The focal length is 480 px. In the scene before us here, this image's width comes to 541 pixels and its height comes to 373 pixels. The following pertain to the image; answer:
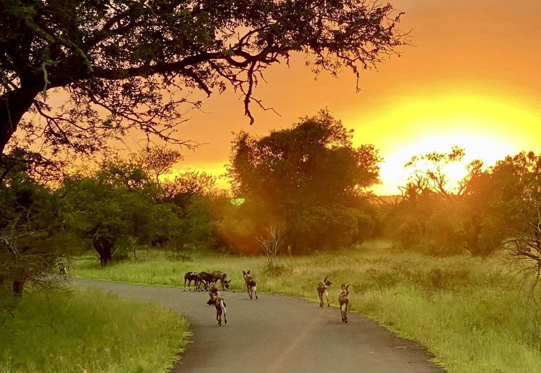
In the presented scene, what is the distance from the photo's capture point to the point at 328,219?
4788cm

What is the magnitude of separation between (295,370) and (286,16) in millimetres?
7808

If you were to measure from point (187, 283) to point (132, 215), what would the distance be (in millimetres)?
17041

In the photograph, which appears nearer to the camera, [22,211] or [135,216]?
[22,211]

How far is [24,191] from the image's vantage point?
17.1 meters

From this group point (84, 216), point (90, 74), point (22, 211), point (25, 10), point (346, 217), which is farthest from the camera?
point (346, 217)

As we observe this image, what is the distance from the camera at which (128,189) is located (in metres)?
46.1

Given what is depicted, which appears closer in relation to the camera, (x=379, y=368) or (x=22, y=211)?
(x=379, y=368)

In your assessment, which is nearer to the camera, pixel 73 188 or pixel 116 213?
pixel 73 188

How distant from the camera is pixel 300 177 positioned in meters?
50.7

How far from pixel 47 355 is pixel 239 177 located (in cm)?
4115

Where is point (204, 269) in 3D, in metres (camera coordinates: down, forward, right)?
(5.54, 32.09, -4.44)

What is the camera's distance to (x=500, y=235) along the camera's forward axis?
34.9 m

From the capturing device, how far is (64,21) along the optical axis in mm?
9758

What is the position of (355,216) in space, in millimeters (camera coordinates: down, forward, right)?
(3097, 50062, 8845)

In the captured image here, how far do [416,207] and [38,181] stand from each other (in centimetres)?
4820

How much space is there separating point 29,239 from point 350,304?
400 inches

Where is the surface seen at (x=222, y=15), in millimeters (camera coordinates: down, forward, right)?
(-4132, 11602, -1158)

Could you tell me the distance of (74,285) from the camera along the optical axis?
23.5m

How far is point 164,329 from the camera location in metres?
12.8

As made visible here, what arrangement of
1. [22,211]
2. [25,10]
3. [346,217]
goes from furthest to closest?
[346,217] → [22,211] → [25,10]

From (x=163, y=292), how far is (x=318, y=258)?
1667cm

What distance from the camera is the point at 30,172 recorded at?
14.7m
